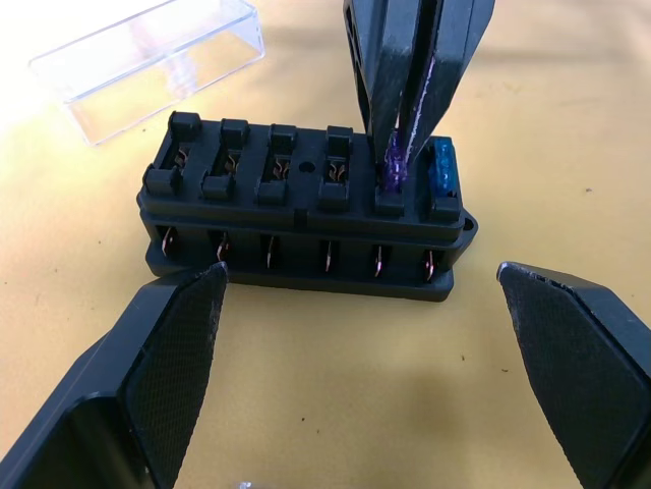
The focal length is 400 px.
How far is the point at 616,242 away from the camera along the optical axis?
0.14 meters

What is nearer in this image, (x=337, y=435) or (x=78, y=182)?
(x=337, y=435)

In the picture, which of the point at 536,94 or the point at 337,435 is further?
the point at 536,94

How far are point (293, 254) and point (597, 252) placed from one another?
108 millimetres

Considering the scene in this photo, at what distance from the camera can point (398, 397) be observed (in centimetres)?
11.3

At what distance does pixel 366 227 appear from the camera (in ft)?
0.38

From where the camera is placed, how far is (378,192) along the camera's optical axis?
4.45 inches

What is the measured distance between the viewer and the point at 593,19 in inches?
8.60

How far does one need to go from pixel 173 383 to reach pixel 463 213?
0.278ft

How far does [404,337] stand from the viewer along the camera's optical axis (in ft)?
0.41

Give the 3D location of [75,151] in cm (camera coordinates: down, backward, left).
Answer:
(-3.8, -16.7, 10.5)

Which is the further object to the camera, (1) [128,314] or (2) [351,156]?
(2) [351,156]

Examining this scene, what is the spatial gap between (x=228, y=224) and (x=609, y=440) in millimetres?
100

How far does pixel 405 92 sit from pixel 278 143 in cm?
4.2

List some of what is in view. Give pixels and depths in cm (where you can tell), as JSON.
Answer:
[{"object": "blue fuse", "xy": [445, 168], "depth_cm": 11.5}, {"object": "black fuse box", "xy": [305, 220], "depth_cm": 11.7}, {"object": "clear cover", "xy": [153, 61]}]

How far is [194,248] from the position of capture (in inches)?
5.01

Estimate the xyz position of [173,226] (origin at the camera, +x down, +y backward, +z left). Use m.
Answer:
(-0.005, -0.123, 0.047)

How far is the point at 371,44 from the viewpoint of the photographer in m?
0.09
